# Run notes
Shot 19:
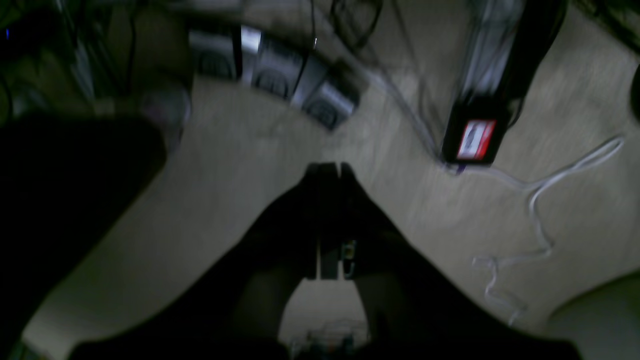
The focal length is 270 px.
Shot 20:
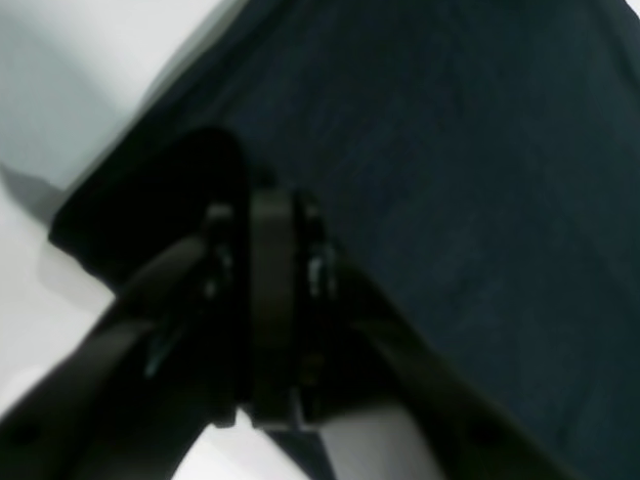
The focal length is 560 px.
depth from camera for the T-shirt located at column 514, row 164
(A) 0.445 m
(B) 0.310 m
(B)
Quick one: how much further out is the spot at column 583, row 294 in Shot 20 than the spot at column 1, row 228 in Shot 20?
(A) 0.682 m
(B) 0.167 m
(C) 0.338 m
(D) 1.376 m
(B)
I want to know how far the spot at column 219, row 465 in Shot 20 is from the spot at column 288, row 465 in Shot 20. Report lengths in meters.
0.028 m
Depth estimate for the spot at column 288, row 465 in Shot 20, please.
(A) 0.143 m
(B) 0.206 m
(B)
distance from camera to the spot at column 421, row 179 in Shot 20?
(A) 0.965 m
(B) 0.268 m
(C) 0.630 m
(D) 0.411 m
(B)
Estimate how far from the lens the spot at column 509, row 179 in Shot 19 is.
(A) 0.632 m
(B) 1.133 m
(A)
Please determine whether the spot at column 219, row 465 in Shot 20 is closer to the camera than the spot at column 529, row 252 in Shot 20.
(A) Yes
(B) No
(A)
